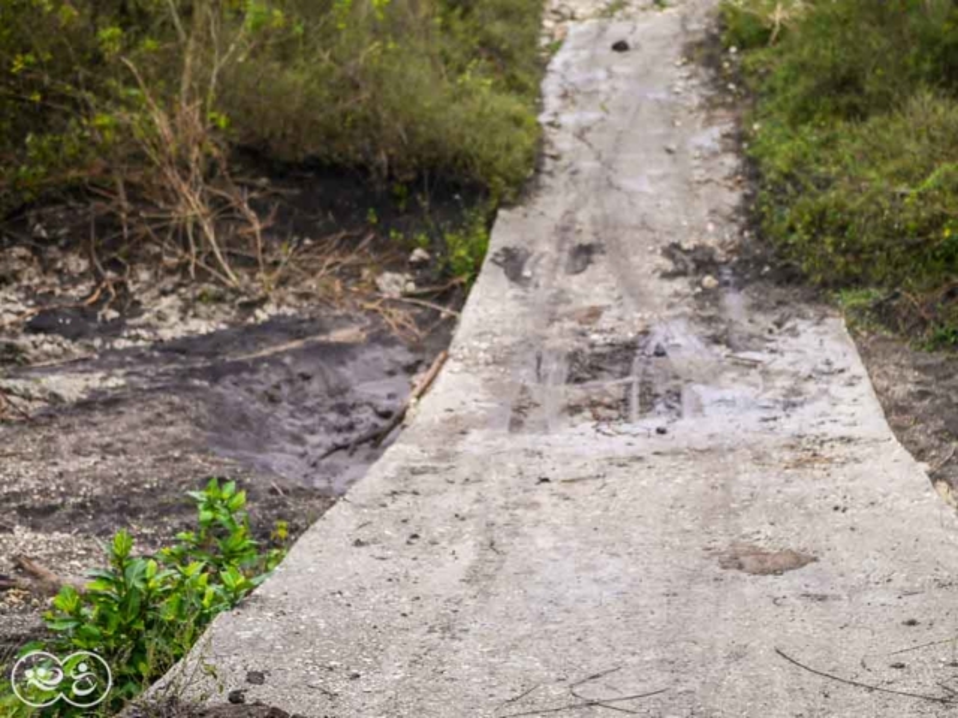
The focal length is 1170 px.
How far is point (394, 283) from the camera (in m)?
10.500
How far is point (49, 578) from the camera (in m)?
5.465
